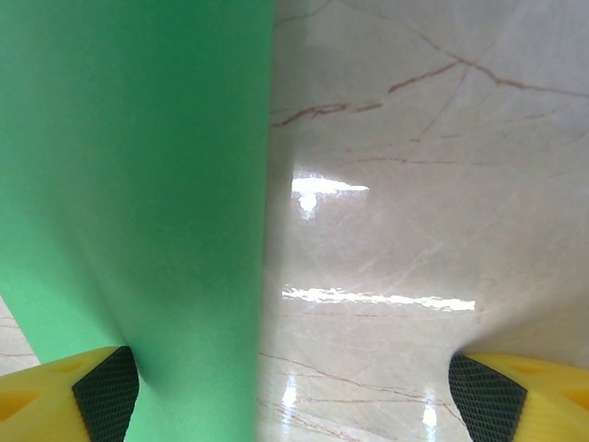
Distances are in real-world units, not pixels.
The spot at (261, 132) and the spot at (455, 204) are 4 cm apart.
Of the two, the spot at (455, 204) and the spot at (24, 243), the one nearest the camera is the spot at (455, 204).
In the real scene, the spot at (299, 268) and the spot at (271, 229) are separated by 1 cm, point to point.
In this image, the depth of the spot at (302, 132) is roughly 6 cm.
